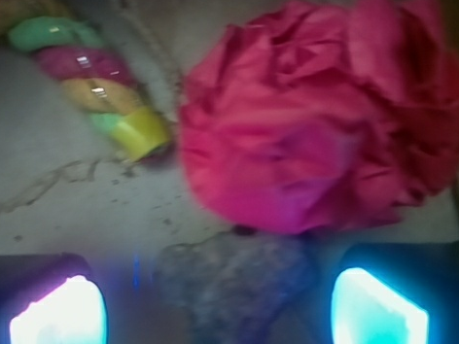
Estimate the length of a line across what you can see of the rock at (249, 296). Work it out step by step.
Actual size ~ 2.9 cm
Edge pixels: (190, 325), (314, 265)
Size in pixels = sqrt((314 - 190)**2 + (325 - 265)**2) = 138 px
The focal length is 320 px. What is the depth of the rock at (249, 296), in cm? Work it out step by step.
Distance from the camera = focal length * actual size / size in pixels = 320 * 2.9 / 138 = 6.7 cm
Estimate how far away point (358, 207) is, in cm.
6.1
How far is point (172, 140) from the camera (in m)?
0.093
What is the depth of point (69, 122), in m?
0.094
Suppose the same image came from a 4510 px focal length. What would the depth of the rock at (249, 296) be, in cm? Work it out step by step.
Distance from the camera = focal length * actual size / size in pixels = 4510 * 2.9 / 138 = 94.8 cm
